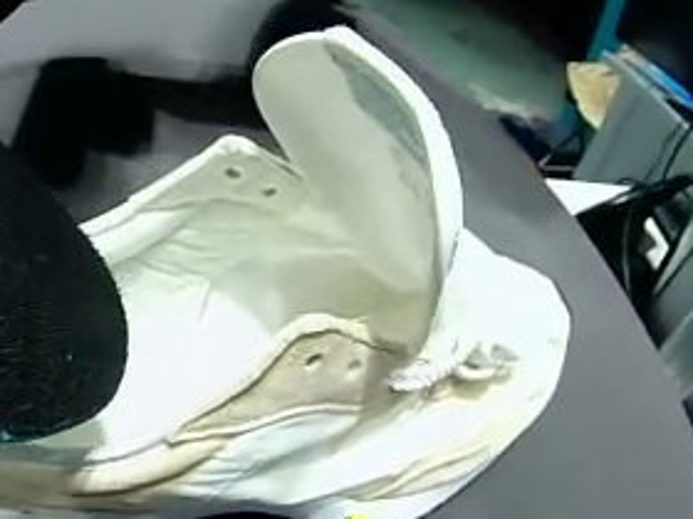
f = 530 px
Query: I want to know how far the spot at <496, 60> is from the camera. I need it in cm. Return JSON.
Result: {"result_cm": 298.1}
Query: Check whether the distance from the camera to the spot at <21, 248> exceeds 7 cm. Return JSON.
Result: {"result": true}
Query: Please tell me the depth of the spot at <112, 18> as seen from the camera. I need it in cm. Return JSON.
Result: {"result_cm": 47.5}
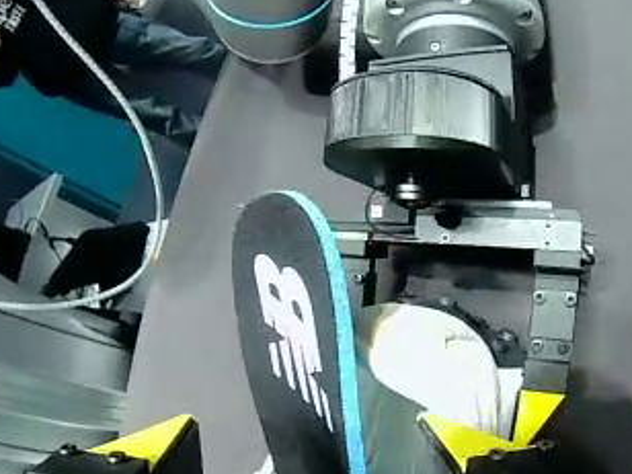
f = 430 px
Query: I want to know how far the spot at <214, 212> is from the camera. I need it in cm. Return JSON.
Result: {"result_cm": 41.8}
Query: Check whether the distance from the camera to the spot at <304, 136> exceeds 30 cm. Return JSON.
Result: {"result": true}
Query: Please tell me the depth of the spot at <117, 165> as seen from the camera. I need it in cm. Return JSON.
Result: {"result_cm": 225.8}
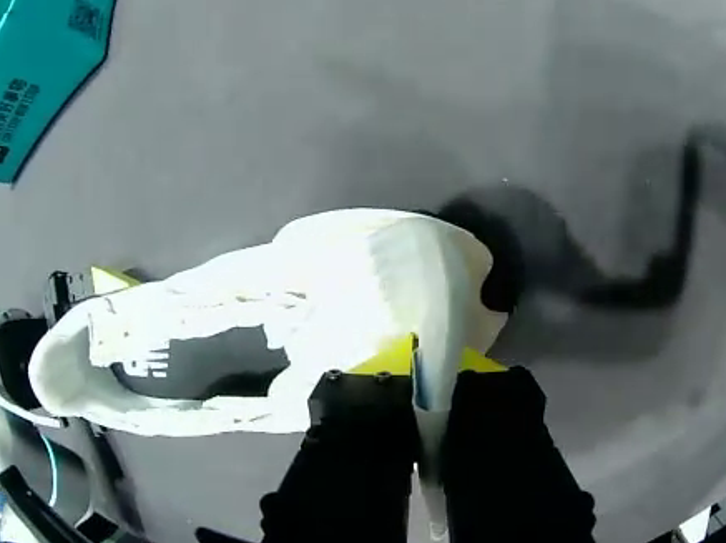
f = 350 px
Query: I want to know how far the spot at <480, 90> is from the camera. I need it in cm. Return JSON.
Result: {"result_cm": 16.0}
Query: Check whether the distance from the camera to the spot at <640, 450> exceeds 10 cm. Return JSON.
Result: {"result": true}
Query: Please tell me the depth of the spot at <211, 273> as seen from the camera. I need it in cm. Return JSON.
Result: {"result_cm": 19.7}
